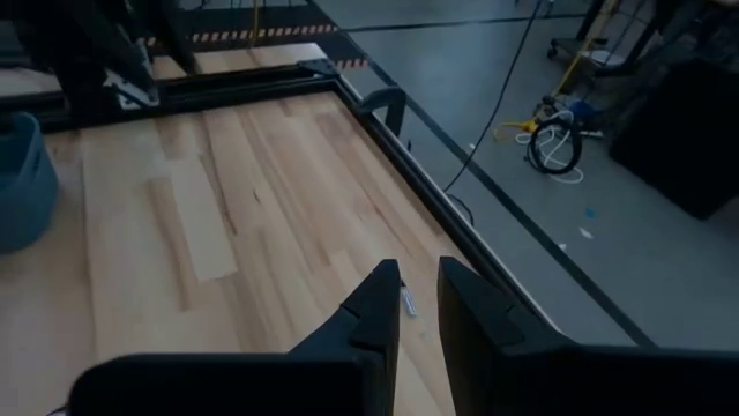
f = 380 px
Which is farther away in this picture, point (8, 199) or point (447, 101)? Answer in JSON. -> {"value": "point (447, 101)"}
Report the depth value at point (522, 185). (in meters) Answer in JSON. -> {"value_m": 1.88}
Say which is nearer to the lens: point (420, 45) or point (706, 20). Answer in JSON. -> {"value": "point (706, 20)"}
